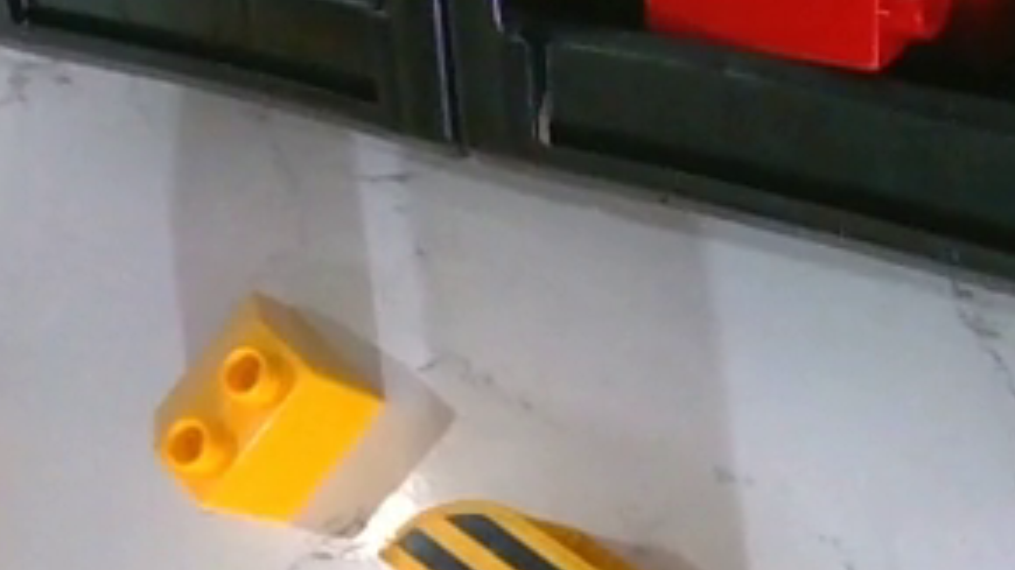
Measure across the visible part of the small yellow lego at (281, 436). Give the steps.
Physical size ≈ 3.2 cm
Edge pixels: (198, 365), (328, 476)
Apparent size = sqrt((328 - 198)^2 + (476 - 365)^2) = 171 px
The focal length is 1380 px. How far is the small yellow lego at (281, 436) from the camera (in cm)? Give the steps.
Depth = focal length * physical size / apparent size = 1380 * 3.2 / 171 = 25.8 cm
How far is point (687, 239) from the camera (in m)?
0.244
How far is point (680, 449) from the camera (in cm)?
23.6
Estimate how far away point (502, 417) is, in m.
0.251
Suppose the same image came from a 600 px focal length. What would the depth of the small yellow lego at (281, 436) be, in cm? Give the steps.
Depth = focal length * physical size / apparent size = 600 * 3.2 / 171 = 11.2 cm
